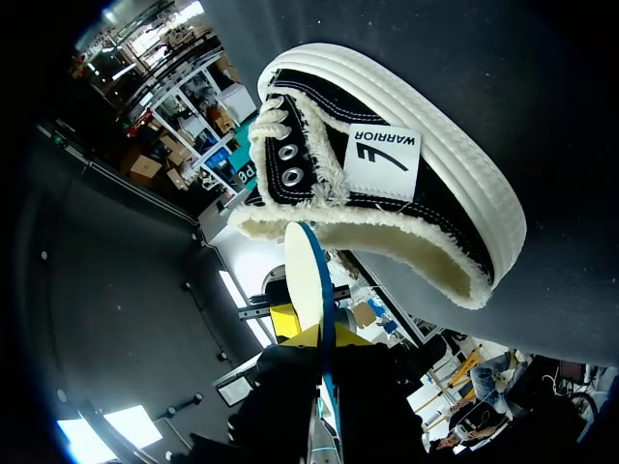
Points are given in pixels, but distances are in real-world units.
Pixel [198, 309] from pixel [184, 326], distance? 0.59 meters
Distance from camera to pixel [184, 326] minus distance to pixel [456, 176]: what is it? 2.45 meters
Checking: how far is pixel [404, 294] from my camera right now? 0.46 meters
Find the real distance, not the image one, between pixel [287, 164] and pixel [456, 176]. 0.08 meters
I want to know how far pixel [404, 294] is from pixel [240, 353]. 3.58 meters
